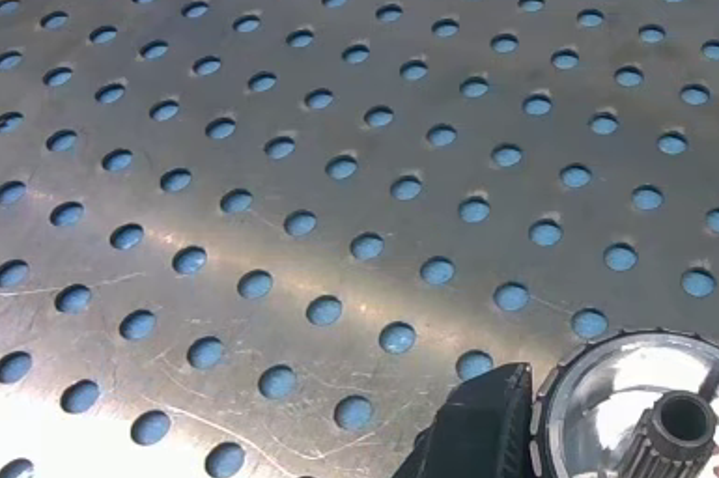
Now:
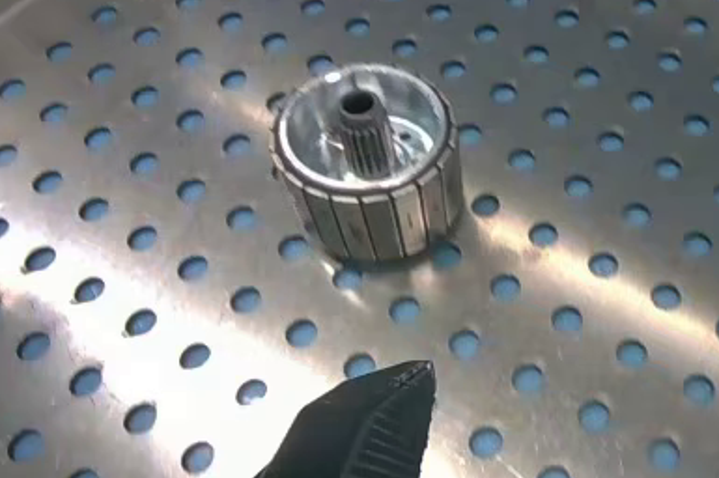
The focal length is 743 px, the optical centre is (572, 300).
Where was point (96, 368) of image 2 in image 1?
out of view
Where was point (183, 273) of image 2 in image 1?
out of view
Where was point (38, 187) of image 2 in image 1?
out of view
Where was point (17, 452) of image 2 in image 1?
out of view
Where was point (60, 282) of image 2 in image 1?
out of view
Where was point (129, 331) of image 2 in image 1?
out of view
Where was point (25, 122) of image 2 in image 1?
out of view
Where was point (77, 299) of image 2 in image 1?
out of view
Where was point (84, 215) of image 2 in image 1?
out of view
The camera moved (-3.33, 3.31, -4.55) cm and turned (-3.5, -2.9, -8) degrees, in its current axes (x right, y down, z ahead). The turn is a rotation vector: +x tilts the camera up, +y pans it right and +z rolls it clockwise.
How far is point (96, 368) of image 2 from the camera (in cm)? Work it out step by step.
Same point in image 1: out of view, so can't triangulate
Estimated depth ≈ 15.4 cm
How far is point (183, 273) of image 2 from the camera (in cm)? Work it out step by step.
Same point in image 1: out of view, so can't triangulate
Estimated depth ≈ 16.5 cm
